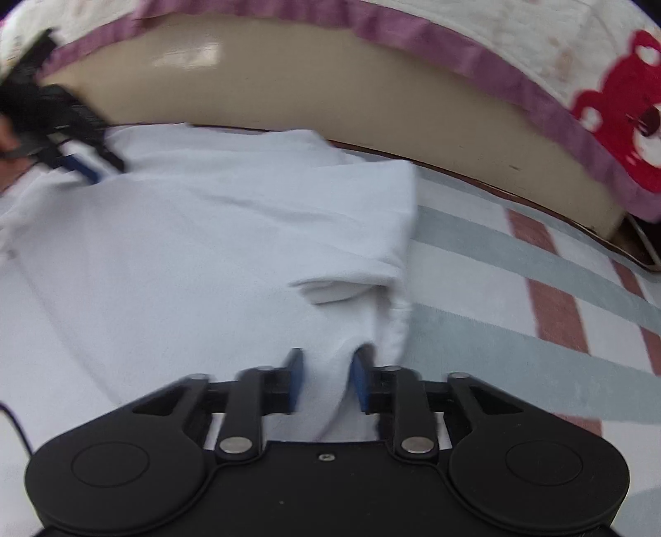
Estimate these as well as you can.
### Is the point at 366,400 or is the point at 365,426 the farther one from the camera?
point at 365,426

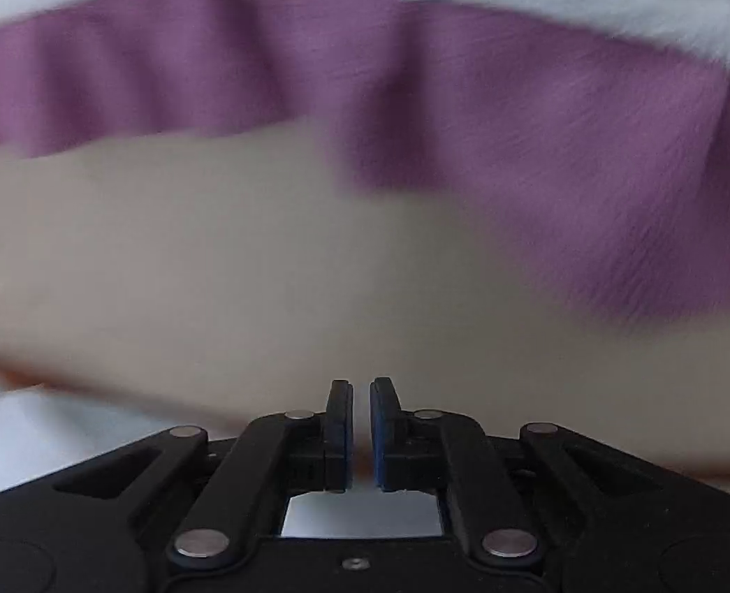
### Is the point at 238,61 or is the point at 74,337 the farther one from the camera?
point at 74,337

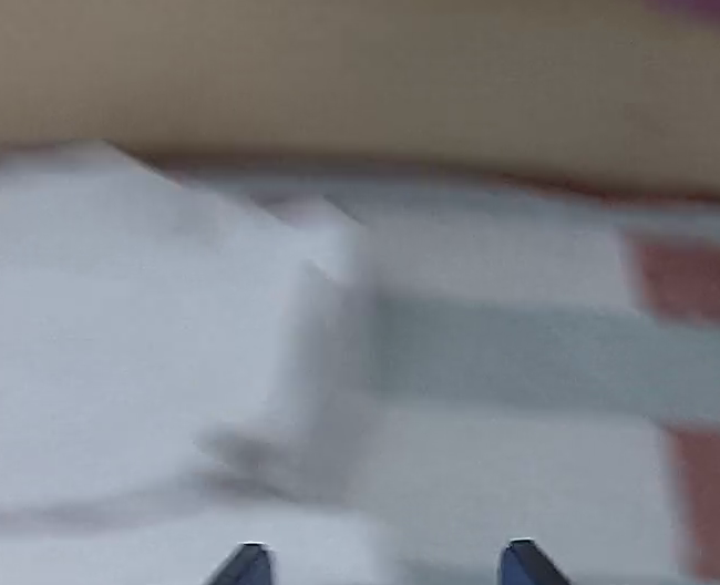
### Is the point at 358,299 or is the point at 44,391 the farther one from the camera?
point at 358,299

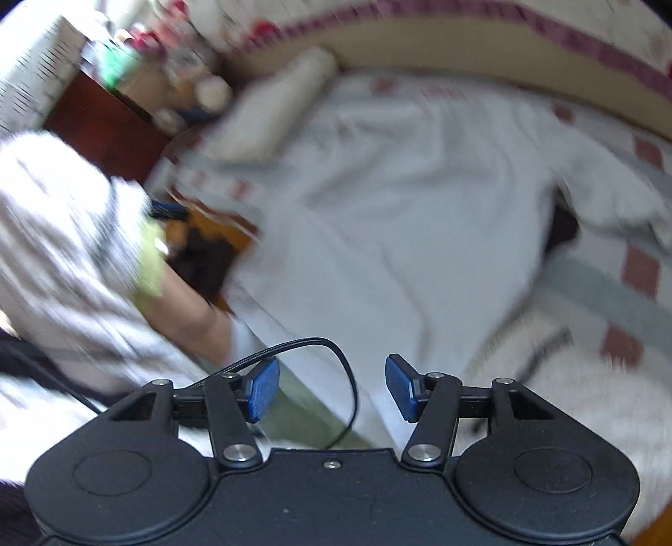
### Is the point at 490,160 or is the point at 572,305 the farther one from the camera?
point at 490,160

